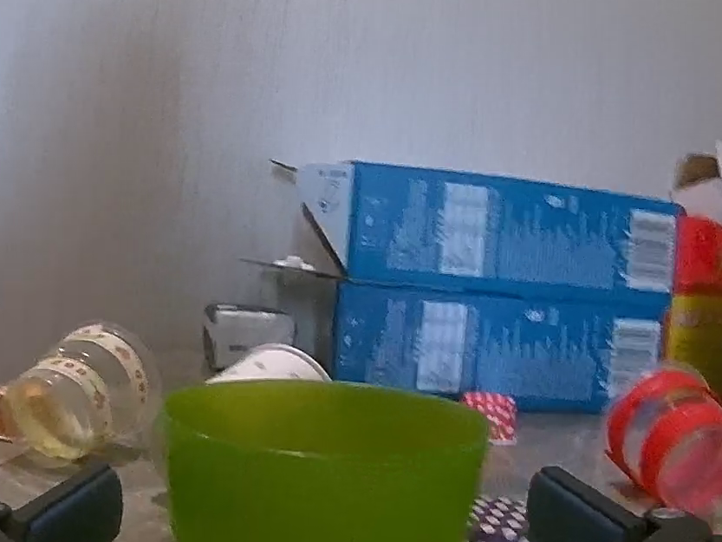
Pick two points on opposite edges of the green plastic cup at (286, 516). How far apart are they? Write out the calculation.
Real size ≈ 5.3 cm
Endpoints: (170, 516), (469, 516)
Size in the image = 469 - 170 = 299 px
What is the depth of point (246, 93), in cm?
77.9
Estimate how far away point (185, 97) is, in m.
0.778
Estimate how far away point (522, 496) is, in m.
0.321
